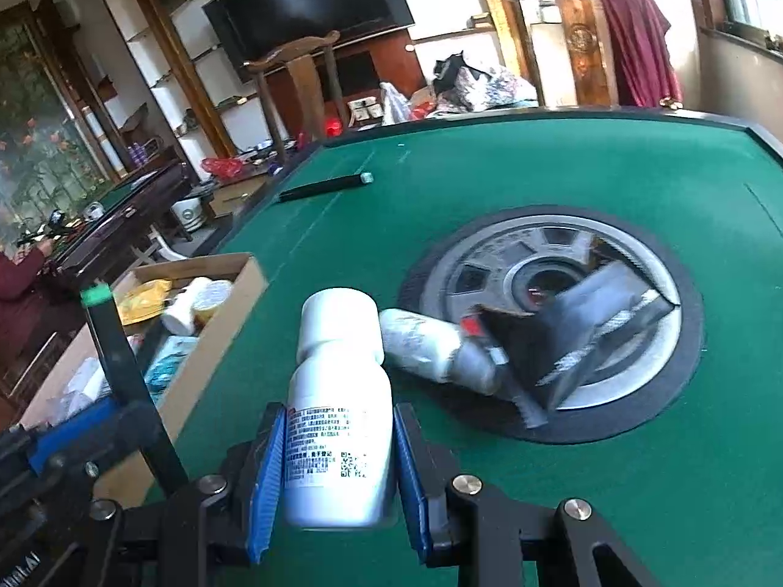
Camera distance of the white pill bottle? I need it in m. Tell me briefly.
0.10 m or so.
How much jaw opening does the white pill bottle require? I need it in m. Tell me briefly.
roughly 0.03 m
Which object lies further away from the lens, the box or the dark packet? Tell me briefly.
The box is further away.
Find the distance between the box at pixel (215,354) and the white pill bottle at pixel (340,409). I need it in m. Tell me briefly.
approx 0.23 m
